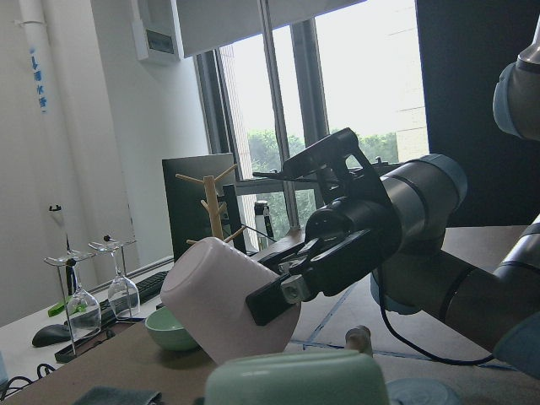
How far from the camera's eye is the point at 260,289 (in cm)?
26.3

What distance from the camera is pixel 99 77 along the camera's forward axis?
7.659 feet

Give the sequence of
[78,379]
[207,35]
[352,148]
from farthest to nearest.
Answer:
[207,35]
[78,379]
[352,148]

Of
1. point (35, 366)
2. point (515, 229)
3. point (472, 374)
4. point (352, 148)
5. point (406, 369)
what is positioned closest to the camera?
point (352, 148)

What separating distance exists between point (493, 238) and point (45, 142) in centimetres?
267.5

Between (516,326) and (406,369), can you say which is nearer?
(516,326)

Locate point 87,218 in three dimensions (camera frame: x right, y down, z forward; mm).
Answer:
(-1208, 93, 2591)

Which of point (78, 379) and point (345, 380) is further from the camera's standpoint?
point (78, 379)

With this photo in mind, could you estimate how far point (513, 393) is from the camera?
1.494 ft

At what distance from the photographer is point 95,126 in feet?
7.921

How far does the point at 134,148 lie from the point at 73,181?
17.67 inches

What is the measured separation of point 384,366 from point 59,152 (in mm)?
2464

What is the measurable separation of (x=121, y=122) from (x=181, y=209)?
152.1 centimetres

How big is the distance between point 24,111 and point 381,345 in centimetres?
272.3

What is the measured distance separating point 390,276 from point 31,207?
272.6 centimetres

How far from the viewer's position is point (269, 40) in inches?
56.80

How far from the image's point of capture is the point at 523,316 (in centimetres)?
36.5

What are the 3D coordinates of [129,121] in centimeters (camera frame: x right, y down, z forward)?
(-89.7, -52.8, 249.9)

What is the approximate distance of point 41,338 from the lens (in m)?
1.038

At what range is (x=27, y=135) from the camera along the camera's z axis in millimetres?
2547

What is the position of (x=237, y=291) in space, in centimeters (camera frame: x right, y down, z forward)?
(-2.2, 5.7, 25.7)

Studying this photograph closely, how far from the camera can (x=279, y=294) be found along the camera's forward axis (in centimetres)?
25.9

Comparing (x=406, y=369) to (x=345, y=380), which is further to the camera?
(x=406, y=369)
